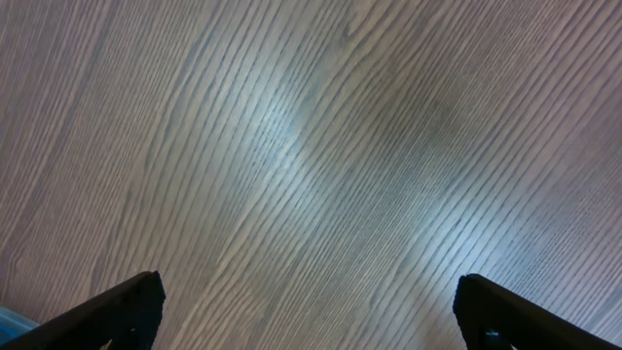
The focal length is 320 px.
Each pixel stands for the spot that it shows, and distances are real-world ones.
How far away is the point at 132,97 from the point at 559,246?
459 millimetres

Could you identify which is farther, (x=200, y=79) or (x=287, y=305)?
(x=287, y=305)

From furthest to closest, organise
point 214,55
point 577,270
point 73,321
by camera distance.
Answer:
point 577,270 > point 214,55 > point 73,321

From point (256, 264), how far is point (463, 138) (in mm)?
250

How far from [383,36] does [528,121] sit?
159mm

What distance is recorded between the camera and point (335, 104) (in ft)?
1.001

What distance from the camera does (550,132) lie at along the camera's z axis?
299 millimetres

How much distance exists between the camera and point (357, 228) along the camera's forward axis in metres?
0.330

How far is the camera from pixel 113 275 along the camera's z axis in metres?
0.360

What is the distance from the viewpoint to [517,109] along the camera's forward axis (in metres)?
0.296

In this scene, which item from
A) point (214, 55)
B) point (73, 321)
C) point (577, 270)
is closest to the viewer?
point (73, 321)

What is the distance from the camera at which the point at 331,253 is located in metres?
0.338

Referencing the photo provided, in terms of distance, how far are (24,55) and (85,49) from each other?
6.4cm

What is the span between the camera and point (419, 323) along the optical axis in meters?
0.349

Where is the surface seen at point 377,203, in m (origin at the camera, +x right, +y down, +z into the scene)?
(0.067, 0.029, 0.323)

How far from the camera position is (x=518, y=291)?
33.5 centimetres

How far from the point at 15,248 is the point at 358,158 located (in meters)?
0.405

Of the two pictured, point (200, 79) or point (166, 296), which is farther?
point (166, 296)

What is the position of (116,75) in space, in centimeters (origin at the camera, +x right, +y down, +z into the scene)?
(-19.5, -9.9, 31.1)

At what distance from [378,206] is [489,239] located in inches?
4.71

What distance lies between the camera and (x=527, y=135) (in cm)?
30.1

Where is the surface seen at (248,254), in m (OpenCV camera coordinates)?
(-0.068, 0.087, 0.344)

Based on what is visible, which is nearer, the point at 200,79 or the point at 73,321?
the point at 73,321
